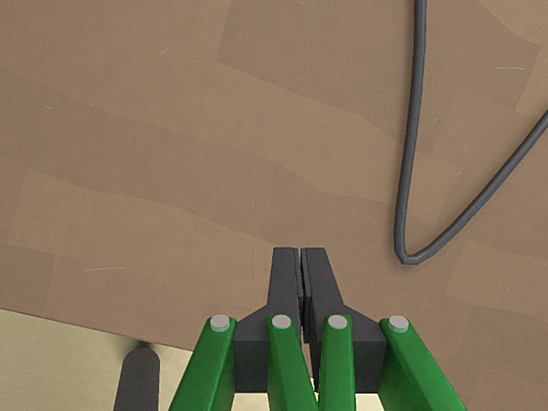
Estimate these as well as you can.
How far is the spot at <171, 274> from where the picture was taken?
23.3 cm.

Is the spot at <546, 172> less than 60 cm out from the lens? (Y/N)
Y.

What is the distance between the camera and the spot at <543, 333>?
30.2 cm.

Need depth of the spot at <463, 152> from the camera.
26.2 cm.

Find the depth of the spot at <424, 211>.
26.3 cm.

